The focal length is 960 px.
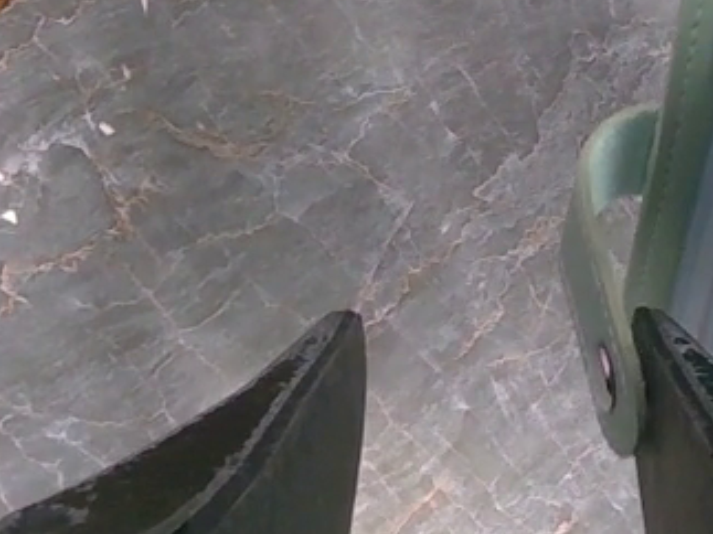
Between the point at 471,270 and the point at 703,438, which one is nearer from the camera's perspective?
the point at 703,438

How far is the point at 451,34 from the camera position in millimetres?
286

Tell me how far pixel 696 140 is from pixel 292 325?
160mm

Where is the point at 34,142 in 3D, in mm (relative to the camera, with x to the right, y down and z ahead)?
(-78, -31, 247)

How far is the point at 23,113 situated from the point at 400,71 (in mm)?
101

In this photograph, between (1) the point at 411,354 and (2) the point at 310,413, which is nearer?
(2) the point at 310,413

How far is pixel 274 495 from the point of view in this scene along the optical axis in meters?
0.097

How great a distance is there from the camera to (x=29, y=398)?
0.244 meters

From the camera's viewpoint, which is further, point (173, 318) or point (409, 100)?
point (409, 100)

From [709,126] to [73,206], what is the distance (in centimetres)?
17.3

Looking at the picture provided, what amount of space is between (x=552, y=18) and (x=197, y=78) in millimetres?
115

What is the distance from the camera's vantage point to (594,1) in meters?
0.304

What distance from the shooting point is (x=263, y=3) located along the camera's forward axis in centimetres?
26.8

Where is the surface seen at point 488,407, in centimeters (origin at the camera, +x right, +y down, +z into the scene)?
(4.0, 4.1, 28.4)

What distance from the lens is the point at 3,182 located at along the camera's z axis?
0.802 feet

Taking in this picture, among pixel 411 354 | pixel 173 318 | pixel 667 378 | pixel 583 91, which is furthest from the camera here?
pixel 583 91

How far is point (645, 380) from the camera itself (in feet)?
0.409

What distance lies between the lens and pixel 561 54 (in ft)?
0.980

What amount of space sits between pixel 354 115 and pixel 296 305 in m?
0.056

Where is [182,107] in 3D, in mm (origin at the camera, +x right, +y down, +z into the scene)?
(-45, -42, 259)

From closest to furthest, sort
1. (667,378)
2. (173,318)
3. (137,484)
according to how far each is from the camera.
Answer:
(137,484) < (667,378) < (173,318)

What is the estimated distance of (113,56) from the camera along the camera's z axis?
25.4 cm

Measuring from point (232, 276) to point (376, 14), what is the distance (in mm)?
87
